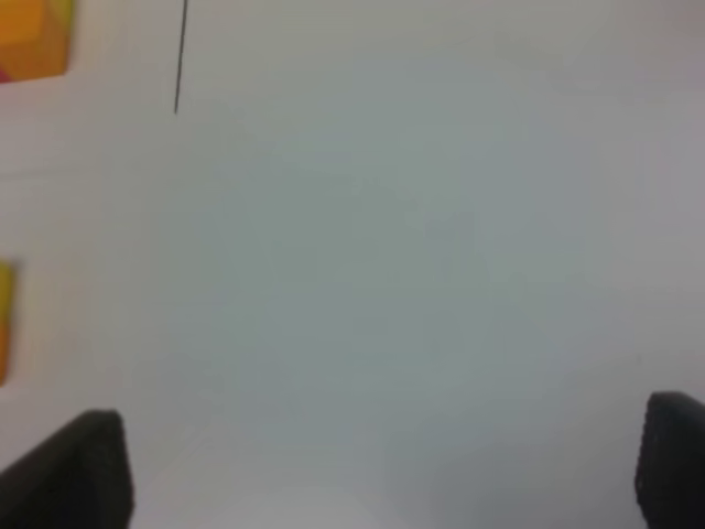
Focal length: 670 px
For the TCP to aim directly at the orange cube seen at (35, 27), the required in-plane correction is 21 cm left and 5 cm up.
